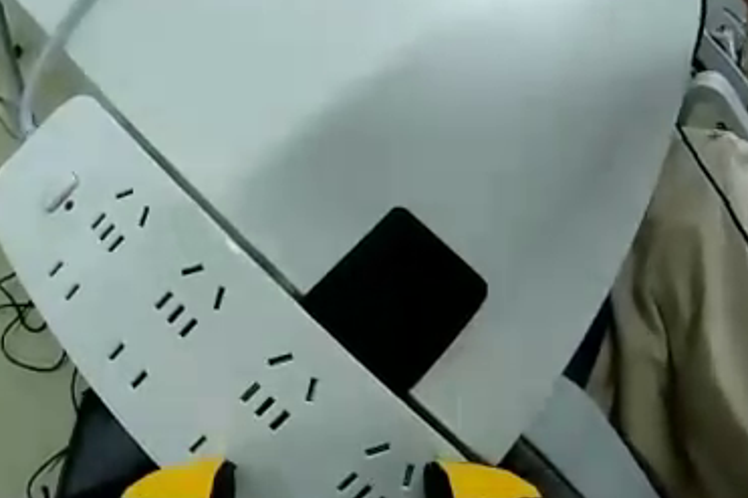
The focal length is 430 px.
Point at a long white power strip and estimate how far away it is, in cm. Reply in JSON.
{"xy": [194, 339], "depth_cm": 13.4}
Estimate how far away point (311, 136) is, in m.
0.173
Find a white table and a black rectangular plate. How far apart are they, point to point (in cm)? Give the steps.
White table: at (456, 27), depth ≈ 20.4 cm
Black rectangular plate: at (400, 293), depth ≈ 15.4 cm
Difference in the image plane ≈ 15.4 cm
Depth difference = 20.4 − 15.4 = 5.0 cm
Total distance = √(difference in the image plane² + depth difference²) = √(15.4² + 5.0²) = 16.2 cm
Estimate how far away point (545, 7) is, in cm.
22.3
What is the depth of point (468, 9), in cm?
21.1
